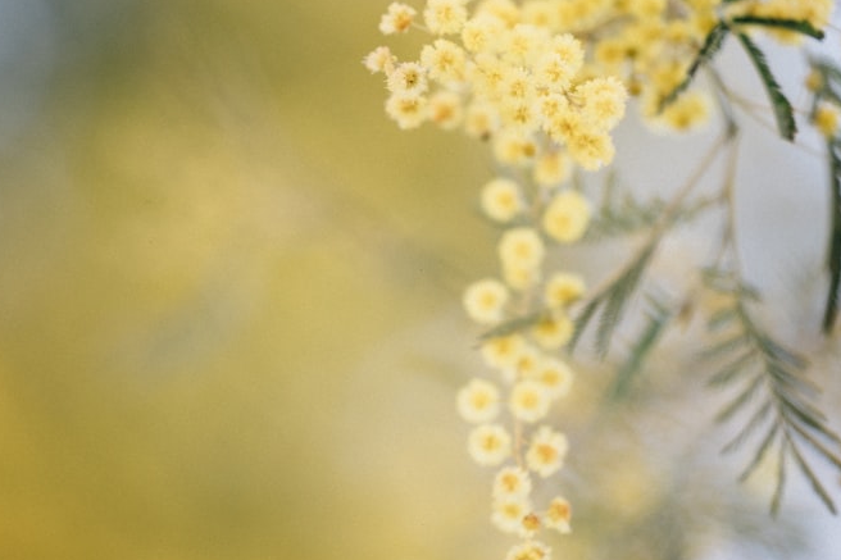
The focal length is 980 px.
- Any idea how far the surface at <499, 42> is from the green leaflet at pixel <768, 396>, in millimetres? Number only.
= 73
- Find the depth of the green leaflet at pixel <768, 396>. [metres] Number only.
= 0.157
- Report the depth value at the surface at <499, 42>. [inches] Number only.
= 5.6
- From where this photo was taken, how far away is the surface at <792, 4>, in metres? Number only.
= 0.147
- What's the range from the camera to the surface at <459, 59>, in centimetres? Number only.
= 14.1
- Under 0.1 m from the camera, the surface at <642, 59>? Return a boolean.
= False
